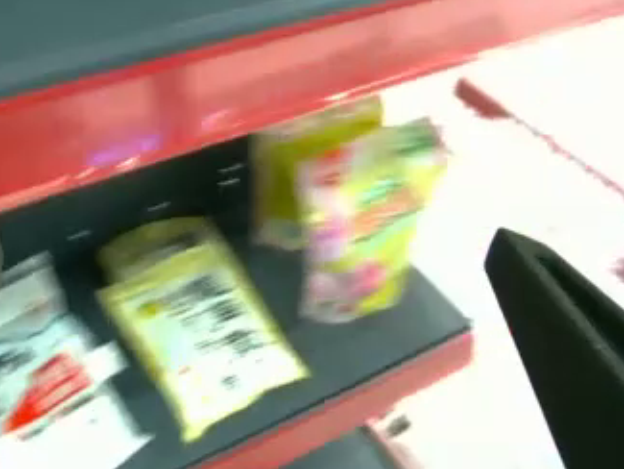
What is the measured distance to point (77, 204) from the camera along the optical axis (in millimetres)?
643

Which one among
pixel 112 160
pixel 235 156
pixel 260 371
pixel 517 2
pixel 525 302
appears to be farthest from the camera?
pixel 235 156

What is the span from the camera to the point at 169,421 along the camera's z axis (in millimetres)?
564

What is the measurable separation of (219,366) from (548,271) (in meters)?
0.503

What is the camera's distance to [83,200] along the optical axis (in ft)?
2.109

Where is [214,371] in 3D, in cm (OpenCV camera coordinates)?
(-9.4, 13.1, 58.7)

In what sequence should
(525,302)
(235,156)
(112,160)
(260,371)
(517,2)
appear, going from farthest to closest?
(235,156)
(260,371)
(517,2)
(112,160)
(525,302)

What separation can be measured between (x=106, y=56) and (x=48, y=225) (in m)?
0.444

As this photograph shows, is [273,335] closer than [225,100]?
No

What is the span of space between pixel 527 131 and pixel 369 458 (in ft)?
1.932

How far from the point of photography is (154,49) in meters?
0.252

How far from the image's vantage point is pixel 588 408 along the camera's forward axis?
101mm

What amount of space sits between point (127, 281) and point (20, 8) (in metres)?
0.415

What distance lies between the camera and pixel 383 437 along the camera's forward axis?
101.3cm

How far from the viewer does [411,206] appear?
2.111ft

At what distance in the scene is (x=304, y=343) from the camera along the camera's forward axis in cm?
65.7

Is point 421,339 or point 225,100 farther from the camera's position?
point 421,339

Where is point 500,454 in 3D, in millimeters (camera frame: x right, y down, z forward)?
(326, 392, 1165)

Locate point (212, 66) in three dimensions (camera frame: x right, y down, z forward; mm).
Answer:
(-43, -70, 266)

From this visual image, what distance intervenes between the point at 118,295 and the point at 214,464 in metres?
0.199

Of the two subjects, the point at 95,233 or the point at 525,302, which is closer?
the point at 525,302

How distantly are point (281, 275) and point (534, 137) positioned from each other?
0.284m

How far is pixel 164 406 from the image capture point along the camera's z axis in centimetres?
57.3
